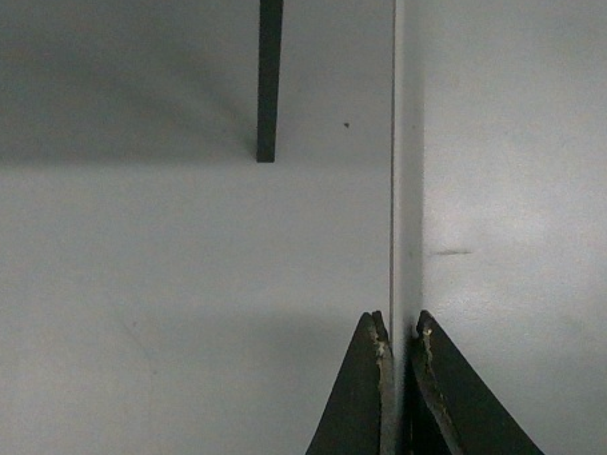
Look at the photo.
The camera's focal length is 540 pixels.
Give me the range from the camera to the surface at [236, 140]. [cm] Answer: Its depth is about 108.5 cm.
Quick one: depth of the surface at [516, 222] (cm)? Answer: I'd say 11.1 cm.
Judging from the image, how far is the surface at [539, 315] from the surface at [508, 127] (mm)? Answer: Looks like 41 mm.
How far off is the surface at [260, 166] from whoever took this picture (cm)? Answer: Close to 106.9 cm.
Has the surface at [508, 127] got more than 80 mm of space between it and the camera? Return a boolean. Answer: True
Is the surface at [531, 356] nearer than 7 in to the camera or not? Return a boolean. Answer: True
